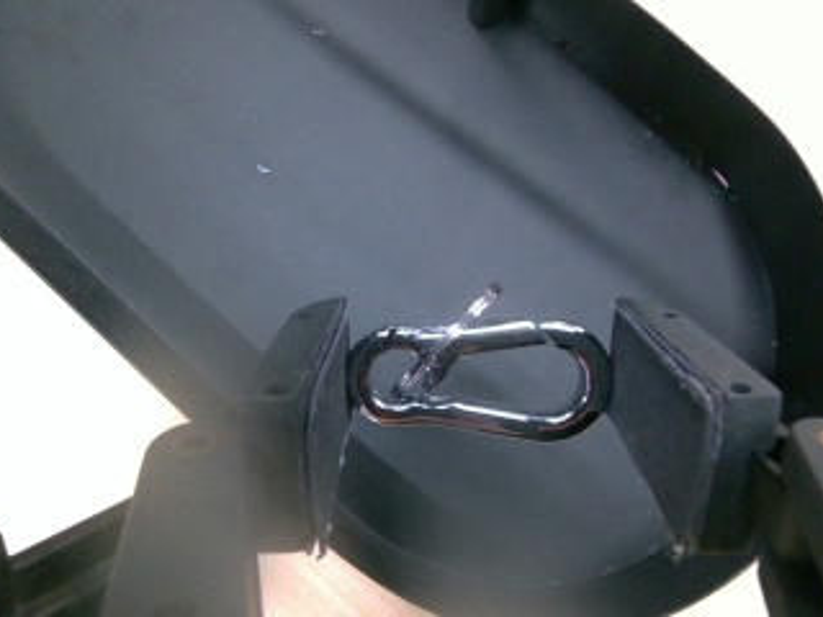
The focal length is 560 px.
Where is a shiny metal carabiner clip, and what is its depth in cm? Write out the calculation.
Position in the image: (446, 343)
Edge pixels: (479, 327), (479, 430)
Apparent span = 430 − 327 = 103 px
Actual span ≈ 1.7 cm
Distance = focal length × actual span ÷ apparent span = 560 × 1.7 ÷ 103 = 9.2 cm
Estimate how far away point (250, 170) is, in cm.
16.9
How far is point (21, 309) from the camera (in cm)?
16.2
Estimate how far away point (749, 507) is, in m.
0.071
